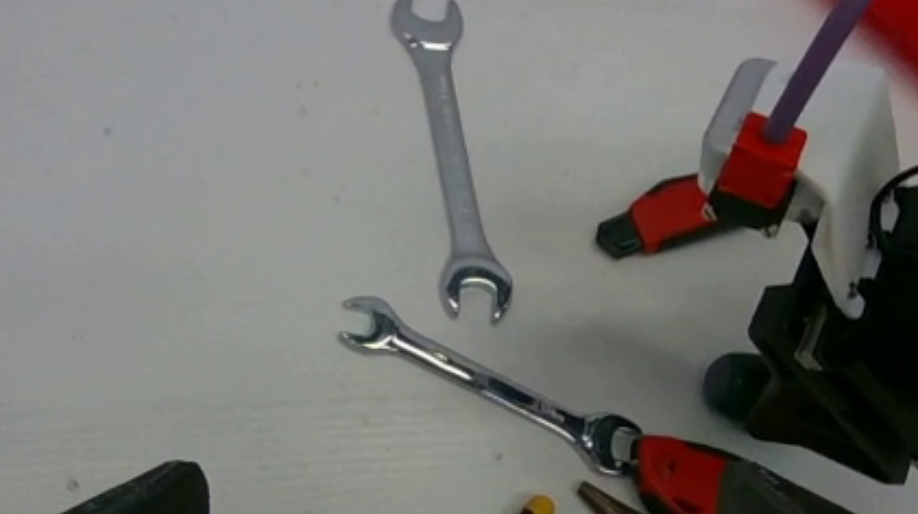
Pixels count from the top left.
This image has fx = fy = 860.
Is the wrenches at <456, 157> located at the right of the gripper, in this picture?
No.
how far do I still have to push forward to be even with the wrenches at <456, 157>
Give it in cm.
25.5cm.
